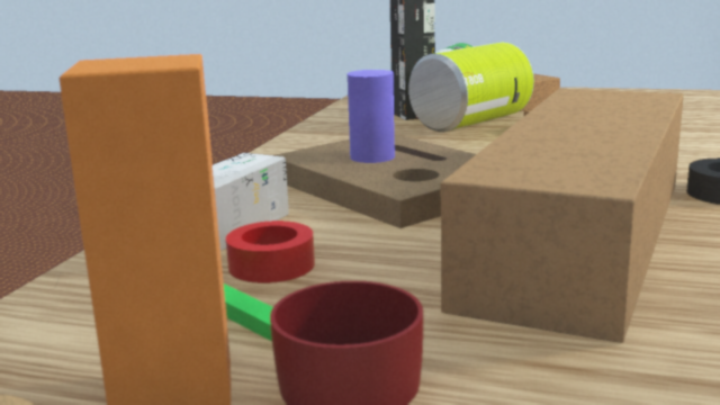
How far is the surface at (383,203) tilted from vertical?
~0 degrees
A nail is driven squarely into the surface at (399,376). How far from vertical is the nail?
~87 degrees
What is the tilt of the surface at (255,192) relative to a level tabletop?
~90 degrees
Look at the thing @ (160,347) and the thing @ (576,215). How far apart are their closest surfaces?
~10.7 cm
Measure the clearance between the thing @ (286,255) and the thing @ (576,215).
~8.7 cm
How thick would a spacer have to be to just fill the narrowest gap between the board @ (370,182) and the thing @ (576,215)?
~1.3 cm
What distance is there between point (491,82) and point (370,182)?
~25.6 cm
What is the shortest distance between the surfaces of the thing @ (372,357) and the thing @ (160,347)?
~1.8 cm
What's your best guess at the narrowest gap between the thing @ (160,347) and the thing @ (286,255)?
~8.8 cm
